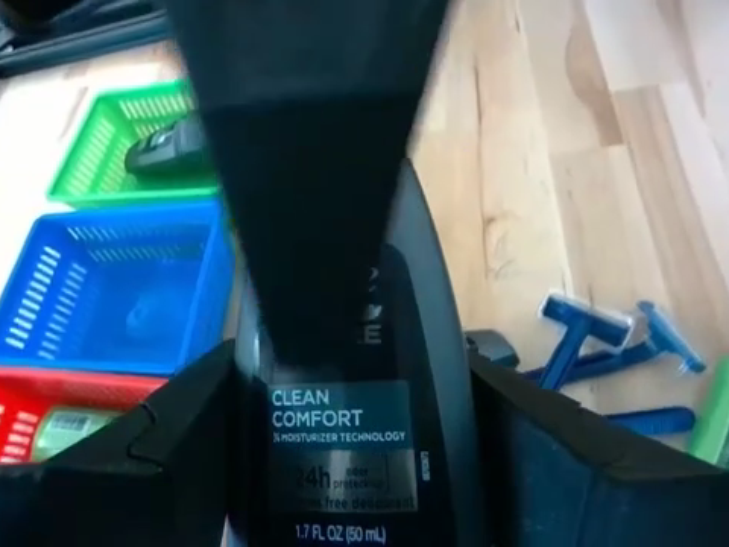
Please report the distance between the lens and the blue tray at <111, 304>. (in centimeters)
36.6
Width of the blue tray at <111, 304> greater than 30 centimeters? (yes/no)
No.
